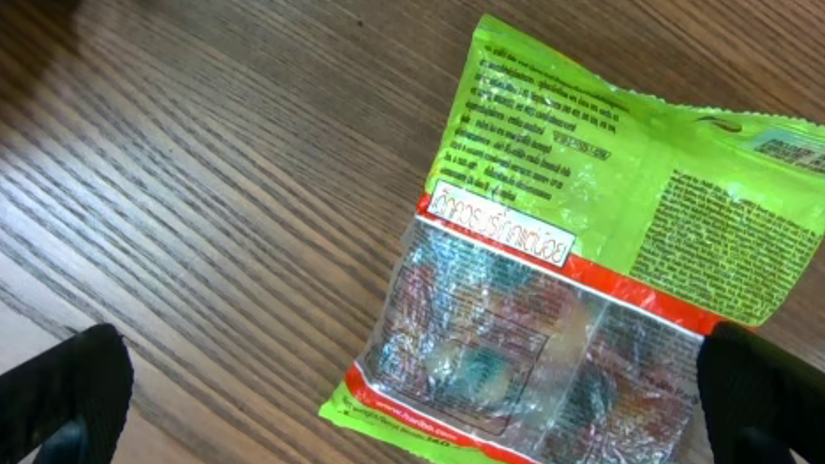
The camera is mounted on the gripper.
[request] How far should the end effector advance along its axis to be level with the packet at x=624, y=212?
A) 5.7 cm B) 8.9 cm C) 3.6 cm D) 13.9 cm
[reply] B
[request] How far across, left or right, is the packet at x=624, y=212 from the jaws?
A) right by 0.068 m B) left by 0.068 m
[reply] A
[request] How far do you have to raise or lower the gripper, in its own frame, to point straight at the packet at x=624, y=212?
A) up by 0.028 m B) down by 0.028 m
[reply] B
